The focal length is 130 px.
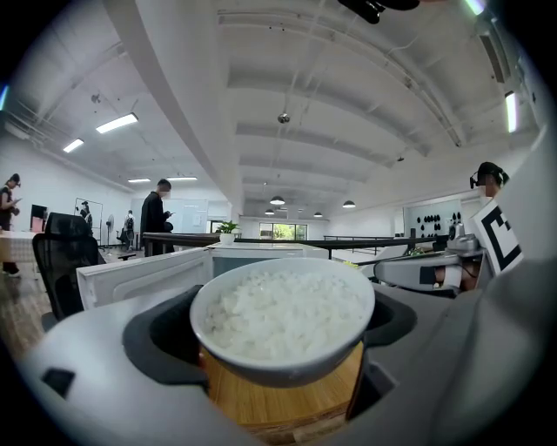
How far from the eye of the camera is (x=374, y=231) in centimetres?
486.7

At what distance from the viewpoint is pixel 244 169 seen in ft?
14.27

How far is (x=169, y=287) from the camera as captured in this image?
0.21 meters

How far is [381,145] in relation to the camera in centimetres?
290.7

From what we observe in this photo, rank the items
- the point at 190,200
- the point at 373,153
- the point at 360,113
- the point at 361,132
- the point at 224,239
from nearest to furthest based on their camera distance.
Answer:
the point at 224,239 < the point at 360,113 < the point at 361,132 < the point at 373,153 < the point at 190,200

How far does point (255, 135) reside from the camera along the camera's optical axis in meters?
2.95

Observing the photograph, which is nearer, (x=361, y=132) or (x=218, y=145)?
(x=218, y=145)

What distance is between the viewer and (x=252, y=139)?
10.421ft

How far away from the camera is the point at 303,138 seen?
3127 millimetres

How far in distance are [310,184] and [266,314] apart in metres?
5.50

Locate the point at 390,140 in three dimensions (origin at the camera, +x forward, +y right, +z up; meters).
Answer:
(2.648, 3.086, 2.310)

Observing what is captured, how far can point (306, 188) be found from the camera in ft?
17.18

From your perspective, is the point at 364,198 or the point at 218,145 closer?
the point at 218,145

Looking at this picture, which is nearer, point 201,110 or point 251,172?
point 201,110

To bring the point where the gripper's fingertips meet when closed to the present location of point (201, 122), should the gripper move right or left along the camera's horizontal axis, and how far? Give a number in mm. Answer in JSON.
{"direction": "left", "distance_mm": 999}

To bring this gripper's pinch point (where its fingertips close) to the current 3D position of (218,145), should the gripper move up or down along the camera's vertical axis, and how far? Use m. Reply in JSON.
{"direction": "up", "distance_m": 1.489}

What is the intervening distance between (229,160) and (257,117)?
1218 mm

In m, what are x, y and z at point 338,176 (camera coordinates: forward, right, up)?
(4.542, 2.202, 1.771)

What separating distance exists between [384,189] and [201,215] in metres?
7.31

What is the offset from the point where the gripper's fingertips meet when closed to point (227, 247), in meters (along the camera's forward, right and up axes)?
(0.323, -0.187, -0.031)

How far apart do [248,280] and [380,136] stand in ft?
14.38

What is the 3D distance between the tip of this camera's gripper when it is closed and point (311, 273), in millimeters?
24

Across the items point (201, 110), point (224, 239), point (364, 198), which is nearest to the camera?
point (224, 239)

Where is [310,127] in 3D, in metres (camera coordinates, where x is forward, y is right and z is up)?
(2.732, 0.748, 2.326)

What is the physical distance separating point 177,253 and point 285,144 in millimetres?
3852

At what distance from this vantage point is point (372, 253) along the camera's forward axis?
16.549ft

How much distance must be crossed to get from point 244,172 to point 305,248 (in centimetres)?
465.3
